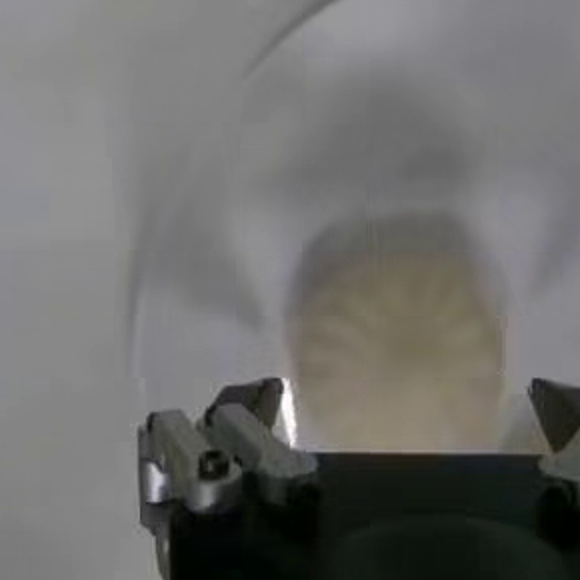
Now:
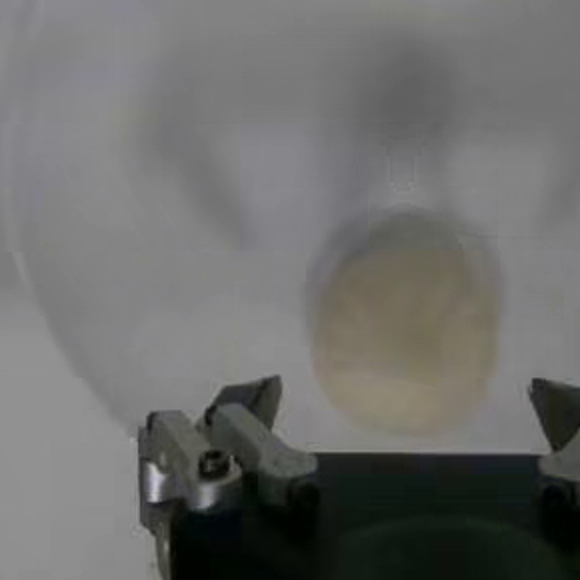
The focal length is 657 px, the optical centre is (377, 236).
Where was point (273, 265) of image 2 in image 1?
hidden
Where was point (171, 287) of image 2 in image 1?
hidden
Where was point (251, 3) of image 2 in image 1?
[373, 205]
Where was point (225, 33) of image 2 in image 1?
[349, 240]
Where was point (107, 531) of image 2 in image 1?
out of view
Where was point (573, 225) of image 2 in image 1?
out of view
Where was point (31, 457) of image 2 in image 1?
out of view
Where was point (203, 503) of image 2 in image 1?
on the gripper
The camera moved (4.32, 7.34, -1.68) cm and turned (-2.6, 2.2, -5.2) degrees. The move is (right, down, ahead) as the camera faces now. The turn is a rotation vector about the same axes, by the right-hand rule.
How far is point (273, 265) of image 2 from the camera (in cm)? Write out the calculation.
In image 1: hidden, so can't triangulate
Depth by eye ≈ 28.2 cm
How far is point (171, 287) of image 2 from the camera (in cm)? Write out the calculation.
In image 1: hidden, so can't triangulate
Depth by eye ≈ 27.7 cm
